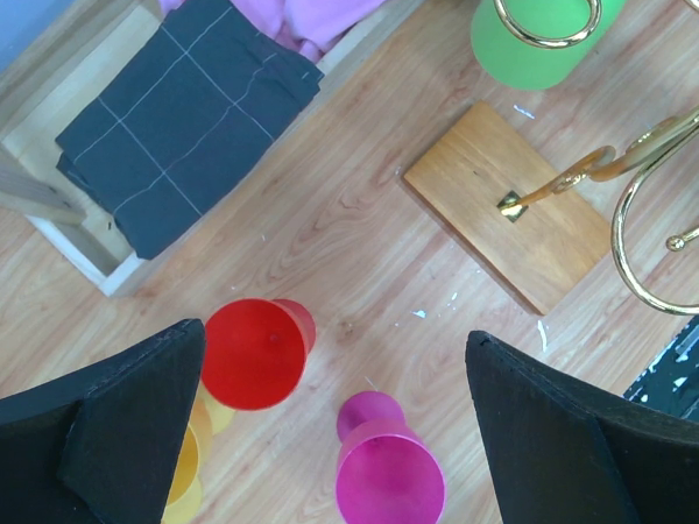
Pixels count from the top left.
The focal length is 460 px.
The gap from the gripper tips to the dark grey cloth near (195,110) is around 38.5 centimeters.
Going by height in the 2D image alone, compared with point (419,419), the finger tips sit higher.
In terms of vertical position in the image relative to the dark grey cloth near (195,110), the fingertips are further down.
